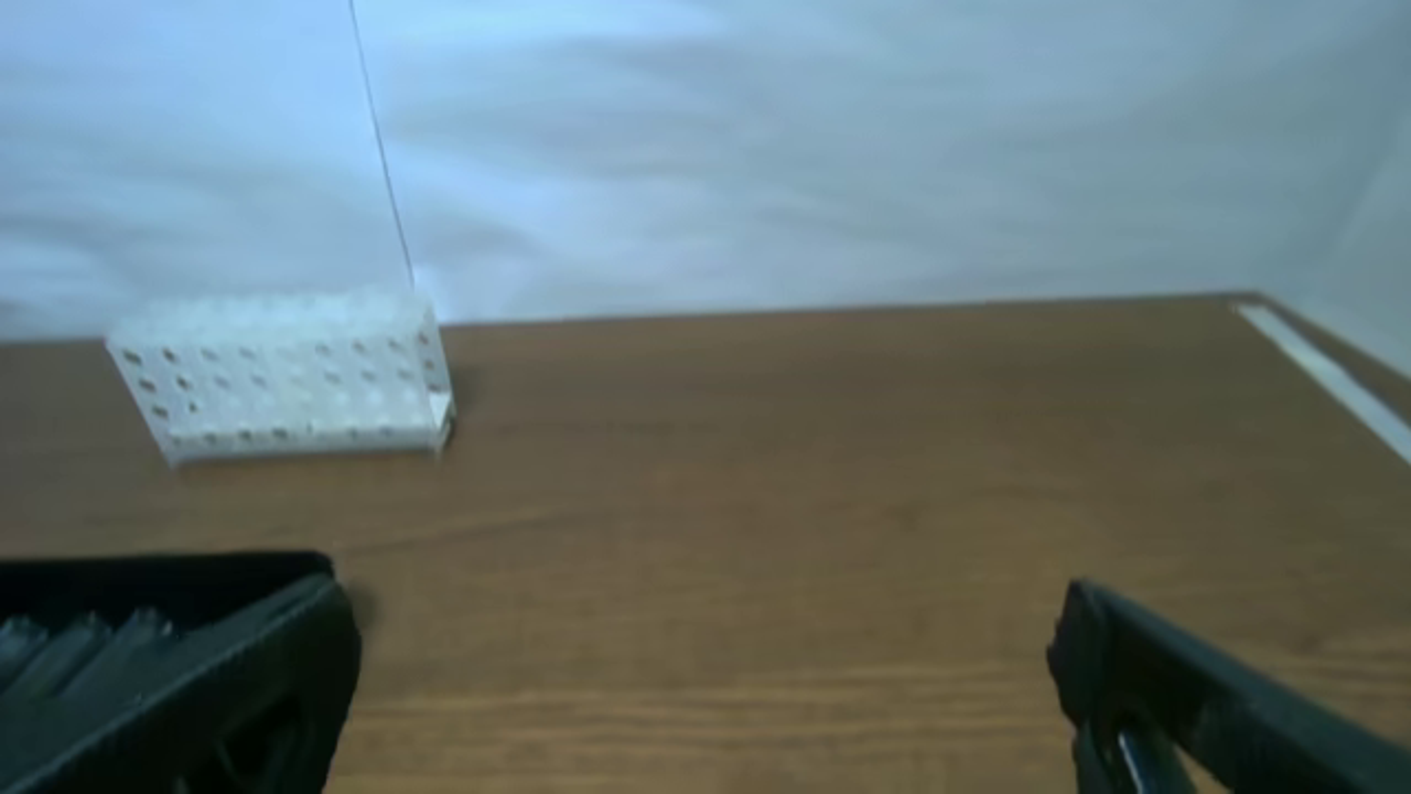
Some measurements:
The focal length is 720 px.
Do you know how wide the rack is?
4.0 in
Quick check: how far is the rack @ (283, 376) from the pale strip @ (1323, 376)?
29.7 in
What depth would a depth sensor at the camera report for the pale strip?
21.9 in
